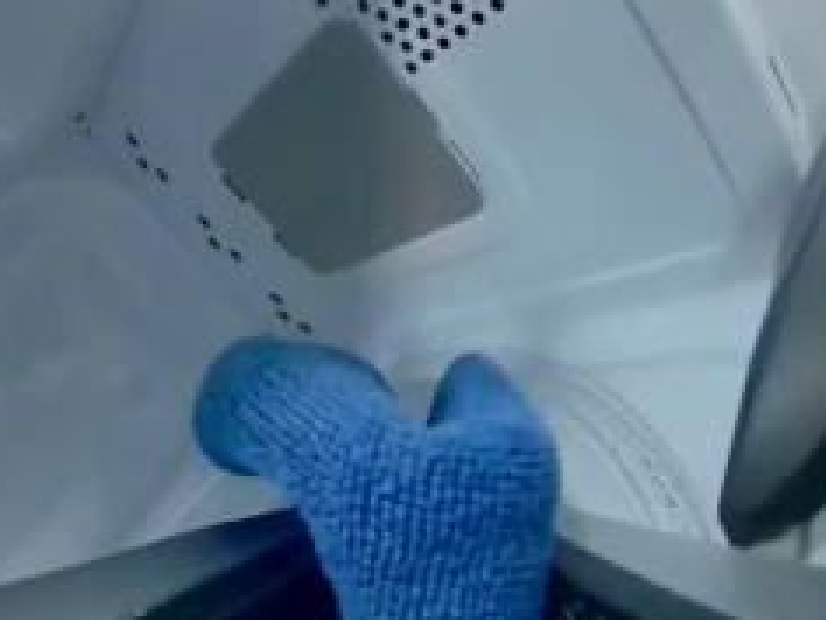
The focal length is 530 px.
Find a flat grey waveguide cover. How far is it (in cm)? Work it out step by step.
Pixel: (344, 145)
Edges: (274, 79), (409, 244)
Size in pixels = sqrt((409 - 274)**2 + (244 - 79)**2) = 213 px
Actual size ~ 7.1 cm
Distance = focal length * actual size / size in pixels = 530 * 7.1 / 213 = 17.7 cm
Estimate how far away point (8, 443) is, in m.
0.200
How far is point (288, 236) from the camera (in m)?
0.215
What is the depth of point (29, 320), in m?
0.218
